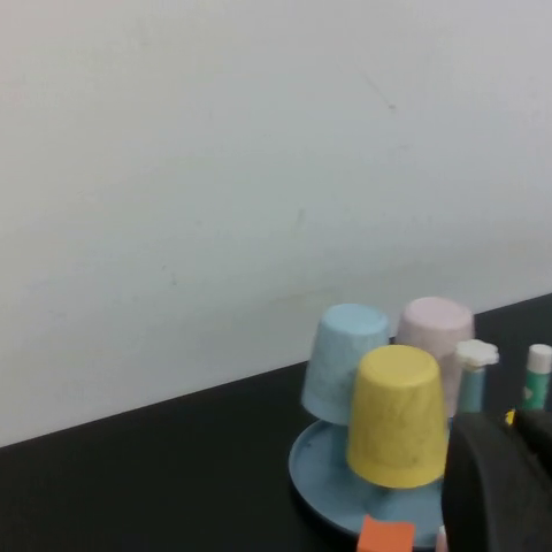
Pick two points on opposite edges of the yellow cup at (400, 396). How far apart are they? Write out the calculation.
Real span ≈ 9.6 cm
Opposite edges: (393, 489), (405, 345)
Apparent span = sqrt((405 - 393)^2 + (489 - 345)^2) = 144 px
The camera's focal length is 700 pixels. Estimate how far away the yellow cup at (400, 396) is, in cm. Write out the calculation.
Distance from the camera = focal length * real span / apparent span = 700 * 9.6 / 144 = 46.7 cm
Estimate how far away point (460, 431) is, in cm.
10.9
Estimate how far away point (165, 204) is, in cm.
65.5
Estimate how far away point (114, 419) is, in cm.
70.2
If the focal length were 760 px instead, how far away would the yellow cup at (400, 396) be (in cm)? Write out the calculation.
Distance from the camera = focal length * real span / apparent span = 760 * 9.6 / 144 = 50.7 cm
